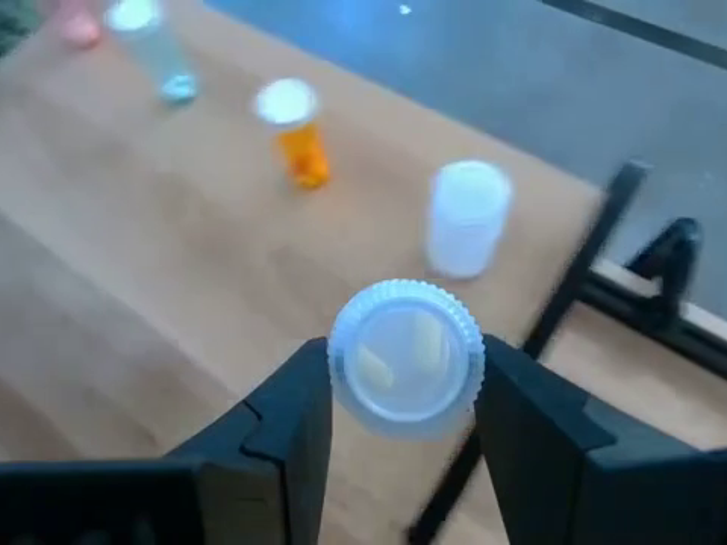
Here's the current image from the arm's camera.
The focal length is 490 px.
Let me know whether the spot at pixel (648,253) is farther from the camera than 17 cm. Yes.
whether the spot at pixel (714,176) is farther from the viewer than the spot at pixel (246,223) Yes.
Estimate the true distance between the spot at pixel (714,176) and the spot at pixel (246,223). About 151.2 cm.
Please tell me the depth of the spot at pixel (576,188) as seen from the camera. About 26.6 cm.
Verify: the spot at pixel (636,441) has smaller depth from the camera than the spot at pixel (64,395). Yes.
